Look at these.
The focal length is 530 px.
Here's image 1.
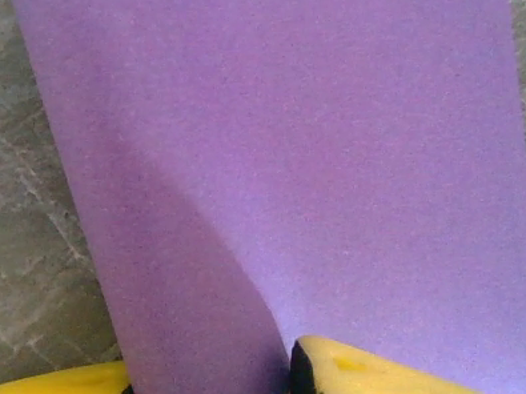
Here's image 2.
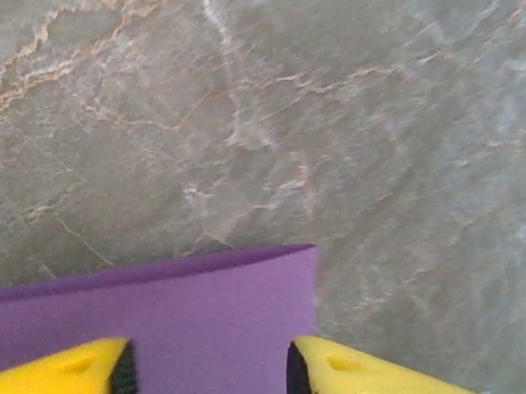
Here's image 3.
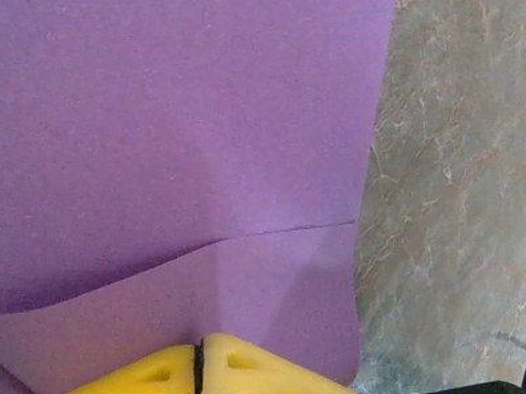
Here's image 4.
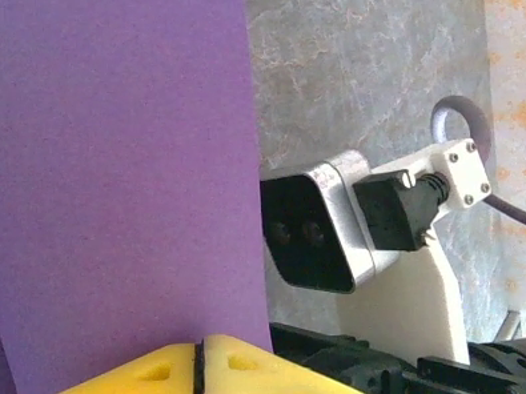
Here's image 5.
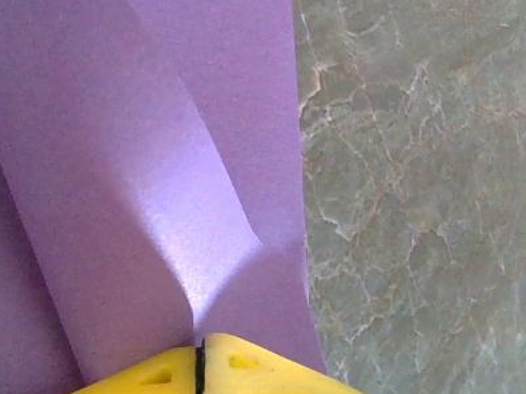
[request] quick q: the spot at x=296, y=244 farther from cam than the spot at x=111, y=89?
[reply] yes
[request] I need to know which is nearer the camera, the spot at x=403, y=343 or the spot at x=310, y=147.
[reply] the spot at x=310, y=147
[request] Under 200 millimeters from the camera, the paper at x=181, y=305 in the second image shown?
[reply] yes
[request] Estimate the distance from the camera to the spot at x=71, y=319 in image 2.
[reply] approx. 107 millimeters
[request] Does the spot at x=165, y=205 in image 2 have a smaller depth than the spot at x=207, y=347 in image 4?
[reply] no
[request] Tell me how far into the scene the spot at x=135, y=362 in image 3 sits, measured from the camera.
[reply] approx. 82 millimeters
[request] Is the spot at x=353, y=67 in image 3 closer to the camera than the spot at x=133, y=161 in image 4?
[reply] no
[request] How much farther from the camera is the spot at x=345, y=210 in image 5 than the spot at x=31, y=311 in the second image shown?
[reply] 28 millimeters
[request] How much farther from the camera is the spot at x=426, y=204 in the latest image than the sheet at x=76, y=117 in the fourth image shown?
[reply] 84 millimeters
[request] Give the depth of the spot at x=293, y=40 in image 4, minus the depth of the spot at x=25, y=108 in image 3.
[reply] 181 millimeters
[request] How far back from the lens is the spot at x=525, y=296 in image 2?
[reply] approx. 228 millimeters
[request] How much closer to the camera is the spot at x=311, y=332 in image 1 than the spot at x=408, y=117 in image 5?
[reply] 51 millimeters
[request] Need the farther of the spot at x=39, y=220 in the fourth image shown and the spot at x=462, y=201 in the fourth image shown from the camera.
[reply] the spot at x=462, y=201 in the fourth image shown
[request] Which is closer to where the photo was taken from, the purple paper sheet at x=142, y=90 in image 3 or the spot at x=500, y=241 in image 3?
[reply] the purple paper sheet at x=142, y=90 in image 3
